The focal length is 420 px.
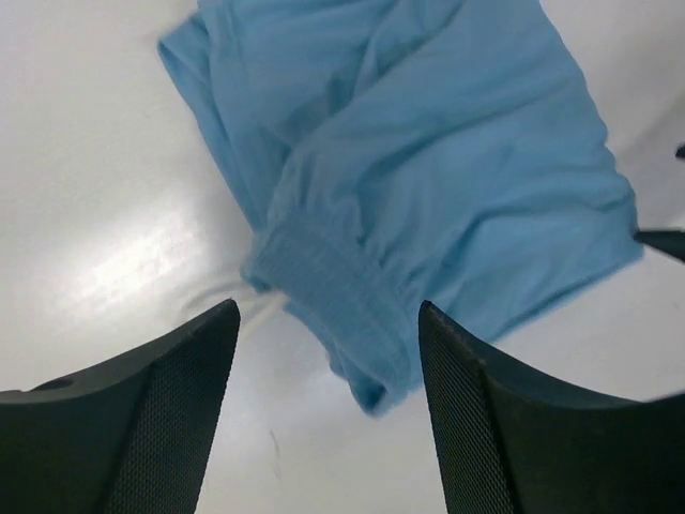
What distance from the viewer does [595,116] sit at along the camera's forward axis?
0.293 meters

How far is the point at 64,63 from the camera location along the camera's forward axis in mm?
236

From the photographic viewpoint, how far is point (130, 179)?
25.5 cm

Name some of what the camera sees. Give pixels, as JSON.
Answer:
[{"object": "gathered waistband", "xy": [332, 291]}]

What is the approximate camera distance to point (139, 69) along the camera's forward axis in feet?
0.803

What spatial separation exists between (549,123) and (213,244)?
24.0 centimetres

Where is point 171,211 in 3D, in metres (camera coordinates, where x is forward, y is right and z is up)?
(0.264, -0.108, 0.031)

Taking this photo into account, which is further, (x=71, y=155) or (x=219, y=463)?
(x=219, y=463)

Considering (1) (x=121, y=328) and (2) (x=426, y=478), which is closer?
(1) (x=121, y=328)

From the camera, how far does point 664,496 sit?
4.0cm

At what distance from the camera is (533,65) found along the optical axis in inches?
10.98

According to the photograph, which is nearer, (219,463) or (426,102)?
(426,102)

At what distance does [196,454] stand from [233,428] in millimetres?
211

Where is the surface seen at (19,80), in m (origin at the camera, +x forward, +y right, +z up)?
(0.233, -0.181, 0.101)

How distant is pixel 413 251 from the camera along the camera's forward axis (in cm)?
26.5

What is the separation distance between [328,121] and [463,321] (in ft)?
0.527

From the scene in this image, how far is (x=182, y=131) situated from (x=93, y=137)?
51 mm

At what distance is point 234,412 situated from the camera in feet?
0.986
